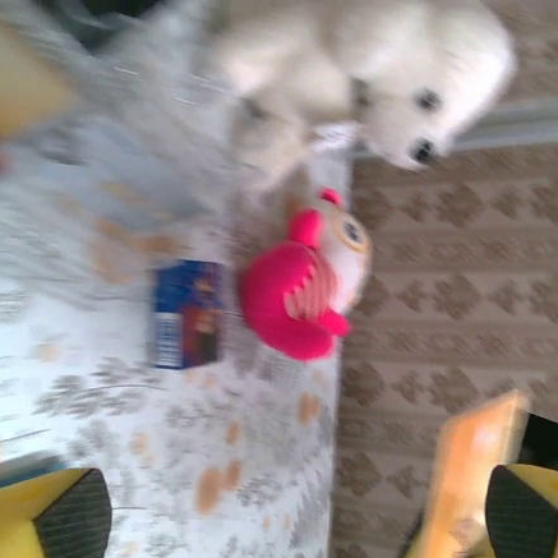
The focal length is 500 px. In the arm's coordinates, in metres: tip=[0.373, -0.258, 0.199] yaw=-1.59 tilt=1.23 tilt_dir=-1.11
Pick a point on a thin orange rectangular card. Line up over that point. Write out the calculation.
Thin orange rectangular card: at (470, 493)
Spot straight below the gripper: left of the image
Gap right in the image ≈ 0.068 m
Gap up in the image ≈ -0.022 m
Image right, in the arm's axes = (cos(yaw), sin(yaw)) = (cos(-1.59), sin(-1.59)) = (-0.019, -1.000)
Image up, in the arm's axes = (-sin(yaw), cos(yaw)) = (1.000, -0.019)
Move = gap right × image right + gap up × image up = 0.068 × (-0.019, -1.000) + (-0.022) × (1.000, -0.019) = (-0.023, -0.068) m
Goal = tip + move = (0.373, -0.258) + (-0.023, -0.068) = (0.350, -0.326) m
Distance to move = √((-0.023)² + (-0.068)²) = 0.072 m
Lined up before moving (within 0.02 m)? 0.072 ≥ 0.02, so no
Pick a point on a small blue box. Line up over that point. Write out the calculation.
Small blue box: at (188, 313)
Spot straight below the gripper: left of the image
Gap right in the image ≈ 0.194 m
Gap up in the image ≈ 0.031 m
Image right, in the arm's axes = (cos(yaw), sin(yaw)) = (cos(-1.59), sin(-1.59)) = (-0.019, -1.000)
Image up, in the arm's axes = (-sin(yaw), cos(yaw)) = (1.000, -0.019)
Move = gap right × image right + gap up × image up = 0.194 × (-0.019, -1.000) + 0.031 × (1.000, -0.019) = (0.027, -0.195) m
Goal = tip + move = (0.373, -0.258) + (0.027, -0.195) = (0.400, -0.453) m
Distance to move = √(0.027² + (-0.195)²) = 0.197 m
Lined up before moving (within 0.02 m)? 0.197 ≥ 0.02, so no
